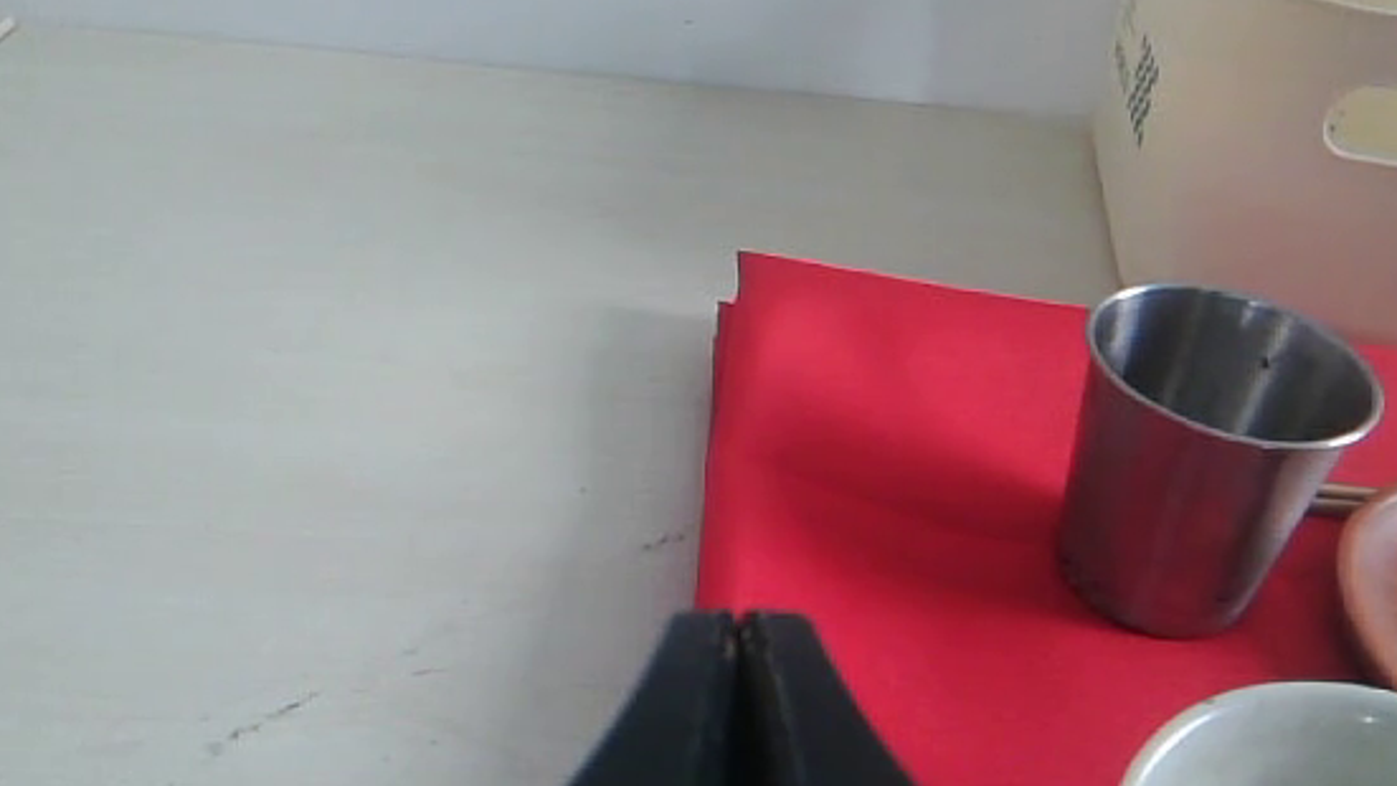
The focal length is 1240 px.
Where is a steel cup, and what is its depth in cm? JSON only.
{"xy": [1208, 452], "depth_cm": 31.3}
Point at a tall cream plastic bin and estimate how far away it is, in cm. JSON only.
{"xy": [1350, 72], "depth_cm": 41.9}
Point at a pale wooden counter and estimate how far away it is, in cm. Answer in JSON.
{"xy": [308, 325], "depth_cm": 46.9}
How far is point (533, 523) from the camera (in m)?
0.392
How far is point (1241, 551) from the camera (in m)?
0.334
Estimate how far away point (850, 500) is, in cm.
40.1
